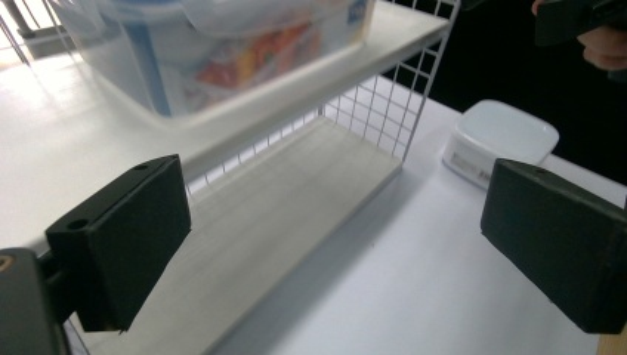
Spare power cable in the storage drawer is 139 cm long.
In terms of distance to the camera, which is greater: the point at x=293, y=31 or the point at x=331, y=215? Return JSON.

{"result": "point at x=331, y=215"}

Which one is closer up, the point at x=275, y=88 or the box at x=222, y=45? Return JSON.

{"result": "box at x=222, y=45"}

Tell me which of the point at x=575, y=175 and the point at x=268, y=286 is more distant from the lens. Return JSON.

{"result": "point at x=575, y=175"}

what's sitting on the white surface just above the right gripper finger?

a small white lidded container

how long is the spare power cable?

The spare power cable is 139 cm long.

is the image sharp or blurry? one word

Blurry

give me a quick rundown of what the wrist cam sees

Two dark gripper fingers frame a white surface and a pale shelf with wire mesh at its end. A clear plastic container with something colourful in it sits on the upper shelf, and a small white container is on the surface to the right. Part of a hand shows at the top right edge.

